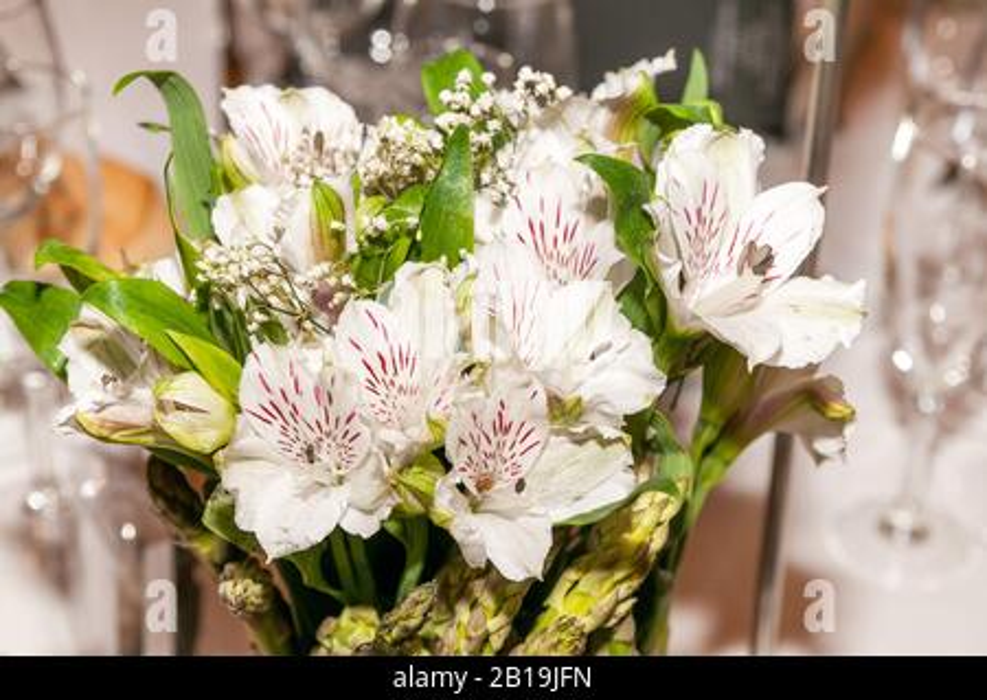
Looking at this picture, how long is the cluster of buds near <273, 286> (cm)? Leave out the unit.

4.7

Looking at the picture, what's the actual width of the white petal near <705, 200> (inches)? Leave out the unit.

1.1

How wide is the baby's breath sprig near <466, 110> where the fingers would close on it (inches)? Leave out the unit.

1.6

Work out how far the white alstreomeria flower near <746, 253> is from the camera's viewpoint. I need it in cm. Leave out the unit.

74.7

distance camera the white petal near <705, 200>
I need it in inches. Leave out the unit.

29.4

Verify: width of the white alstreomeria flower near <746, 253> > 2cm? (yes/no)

Yes

